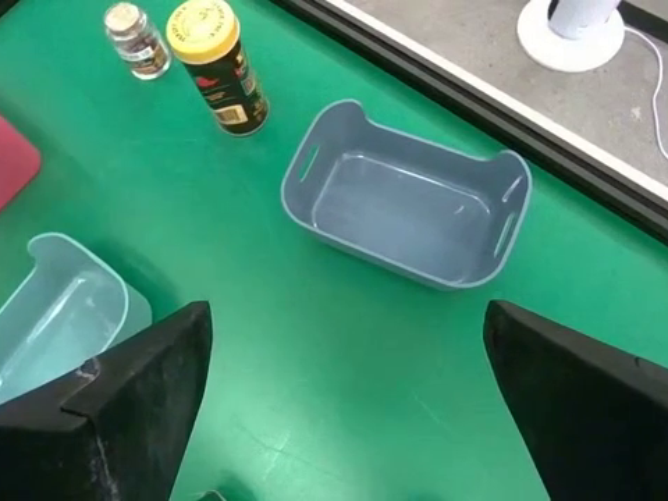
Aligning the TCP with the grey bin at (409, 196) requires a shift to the right.
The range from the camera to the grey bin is 36.1 centimeters.
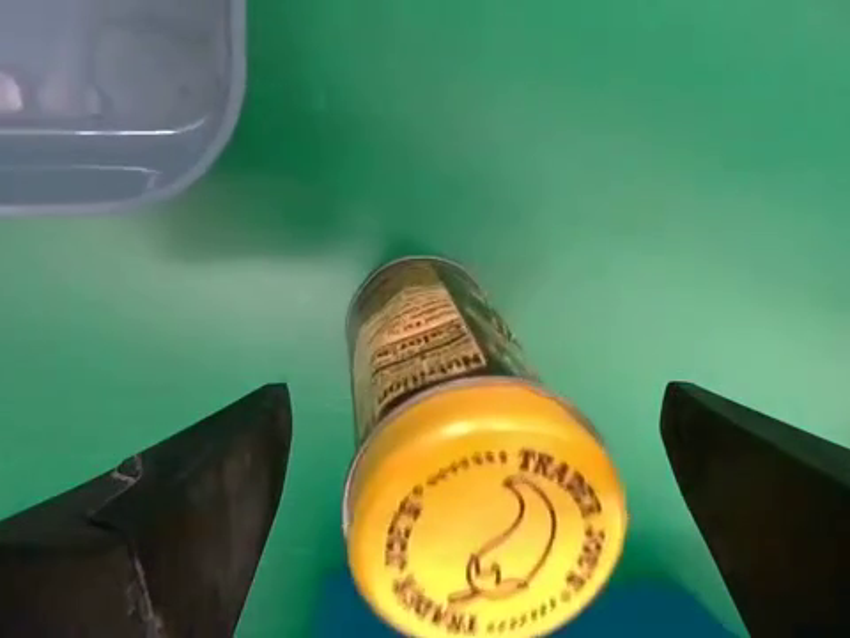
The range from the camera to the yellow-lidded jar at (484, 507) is 9.1 centimeters.
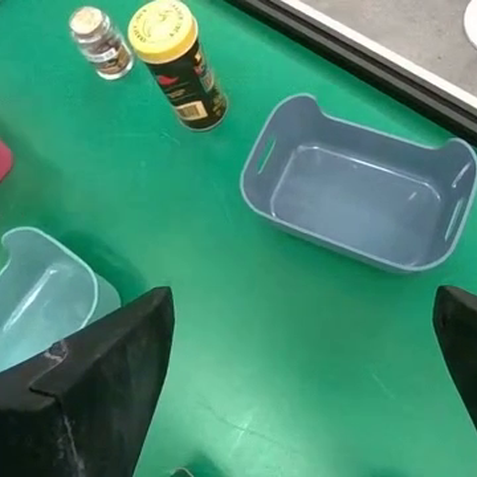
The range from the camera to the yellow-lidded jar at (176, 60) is 31.5 centimeters.
